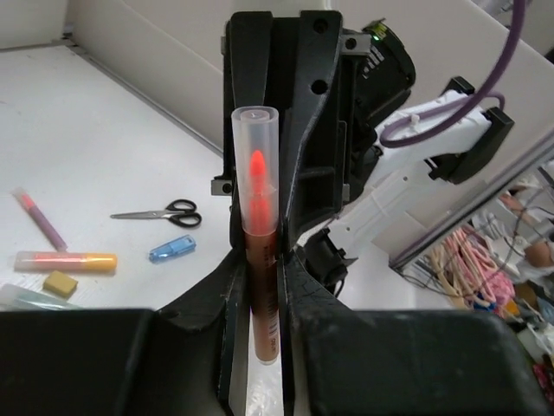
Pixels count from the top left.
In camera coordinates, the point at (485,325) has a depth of 3.3 centimeters.
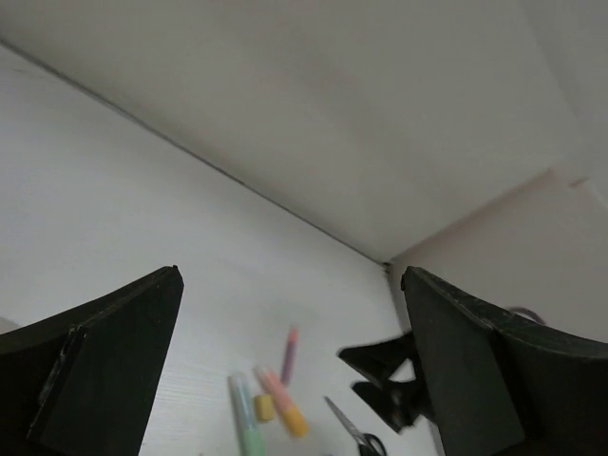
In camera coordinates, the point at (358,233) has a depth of 95.6 centimeters.
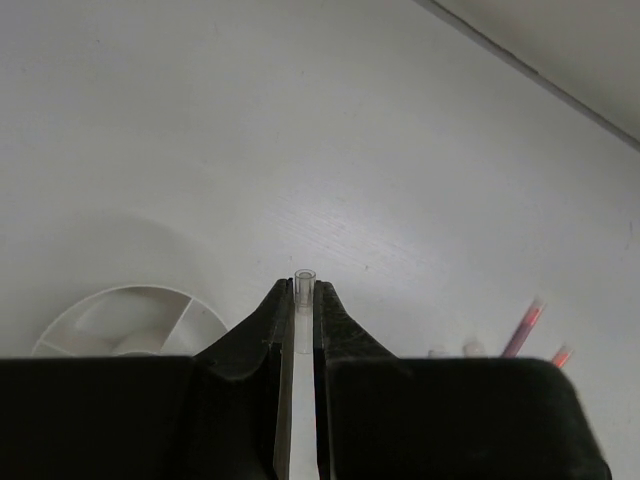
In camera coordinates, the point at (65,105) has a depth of 35.7 centimeters.
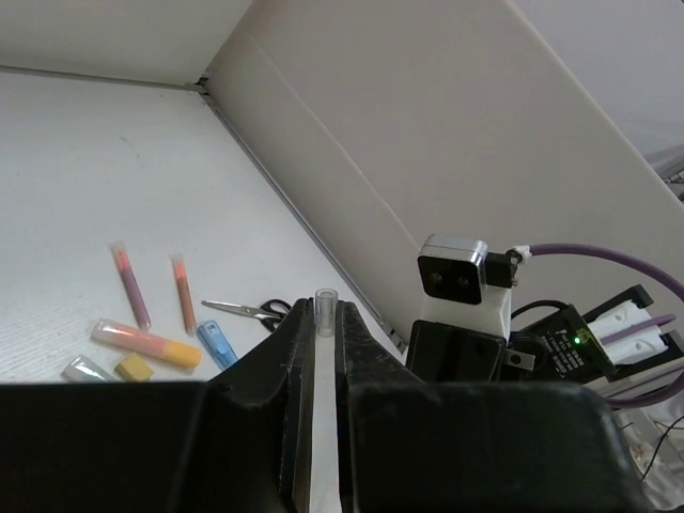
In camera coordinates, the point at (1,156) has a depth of 47.3 centimeters.
